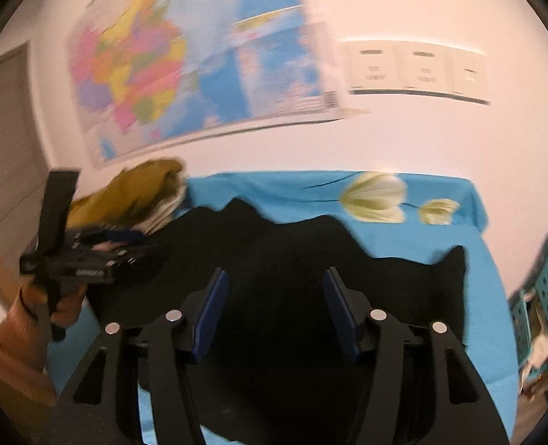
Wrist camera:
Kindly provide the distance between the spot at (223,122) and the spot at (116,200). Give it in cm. I'd say 27.5 cm.
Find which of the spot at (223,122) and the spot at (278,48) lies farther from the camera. The spot at (223,122) is the farther one.
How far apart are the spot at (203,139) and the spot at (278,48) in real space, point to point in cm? approx 25.1 cm
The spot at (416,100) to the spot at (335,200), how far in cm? approx 23.5 cm
